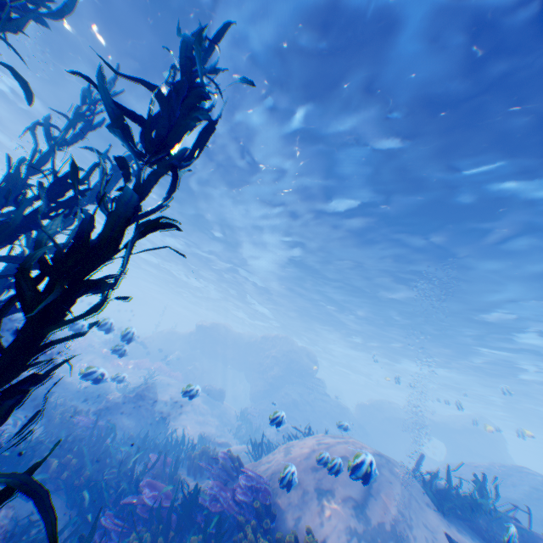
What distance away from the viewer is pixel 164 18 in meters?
8.48

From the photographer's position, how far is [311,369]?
27766mm

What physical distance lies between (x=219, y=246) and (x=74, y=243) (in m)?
20.5

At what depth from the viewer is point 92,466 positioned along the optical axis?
7.20 metres

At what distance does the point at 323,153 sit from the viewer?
35.0ft

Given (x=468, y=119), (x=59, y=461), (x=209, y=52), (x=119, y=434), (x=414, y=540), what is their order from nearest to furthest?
(x=209, y=52), (x=414, y=540), (x=59, y=461), (x=468, y=119), (x=119, y=434)

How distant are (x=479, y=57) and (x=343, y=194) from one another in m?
6.13

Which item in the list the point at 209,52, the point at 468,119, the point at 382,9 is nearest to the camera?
the point at 209,52

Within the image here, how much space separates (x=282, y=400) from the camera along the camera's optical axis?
24594 mm

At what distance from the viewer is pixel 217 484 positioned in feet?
22.3

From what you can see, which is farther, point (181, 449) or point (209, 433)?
point (209, 433)

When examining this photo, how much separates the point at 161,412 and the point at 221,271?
45.9 ft

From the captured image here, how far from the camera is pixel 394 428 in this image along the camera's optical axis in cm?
2853

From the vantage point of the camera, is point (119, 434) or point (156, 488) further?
point (119, 434)

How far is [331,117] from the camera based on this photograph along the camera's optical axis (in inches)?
364

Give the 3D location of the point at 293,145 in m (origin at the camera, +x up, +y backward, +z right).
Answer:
(5.03, -10.84, 0.86)

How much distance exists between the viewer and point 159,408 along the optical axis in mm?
17031

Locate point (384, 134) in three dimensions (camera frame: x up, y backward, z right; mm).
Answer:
(4582, -9078, 3787)

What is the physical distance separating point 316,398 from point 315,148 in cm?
2301

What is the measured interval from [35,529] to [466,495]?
10099 millimetres

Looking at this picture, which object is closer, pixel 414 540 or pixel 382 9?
pixel 414 540

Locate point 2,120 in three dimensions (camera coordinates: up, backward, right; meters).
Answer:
(9.80, -17.67, -17.53)

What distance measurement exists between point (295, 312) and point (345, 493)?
23804 millimetres
